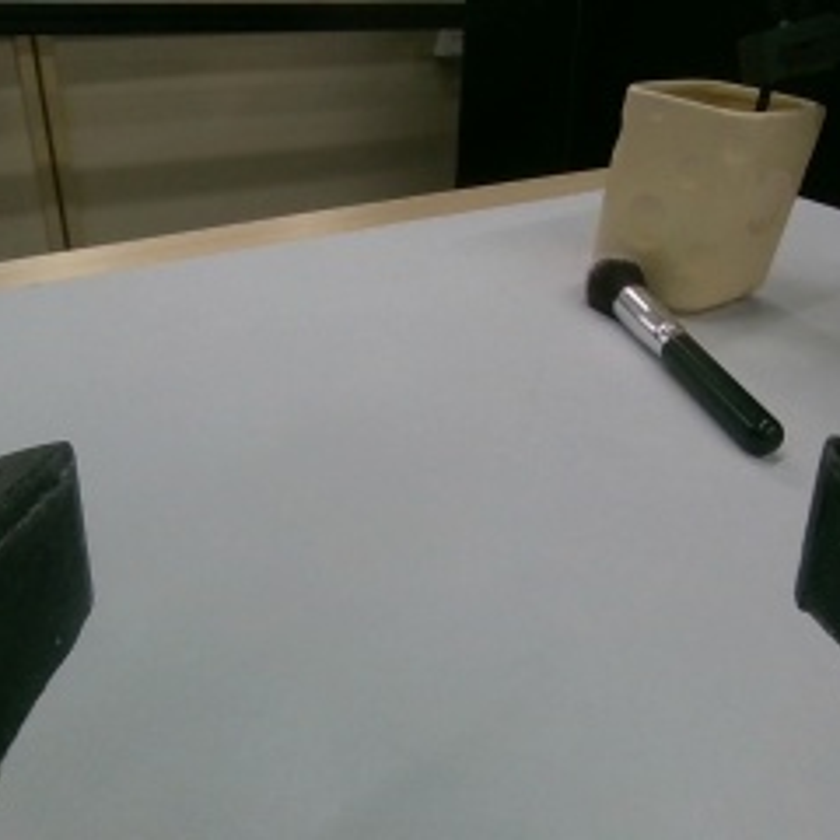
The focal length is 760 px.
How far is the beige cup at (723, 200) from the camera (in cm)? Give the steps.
Actual size ≈ 9.5 cm
Opposite edges: (611, 174), (785, 215)
Size in pixels = √((785 - 611)² + (215 - 174)²) = 179 px
Distance = focal length × actual size / size in pixels = 760 × 9.5 / 179 = 40.3 cm
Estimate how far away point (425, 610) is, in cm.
23.3
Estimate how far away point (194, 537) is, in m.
0.256
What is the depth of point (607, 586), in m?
0.246
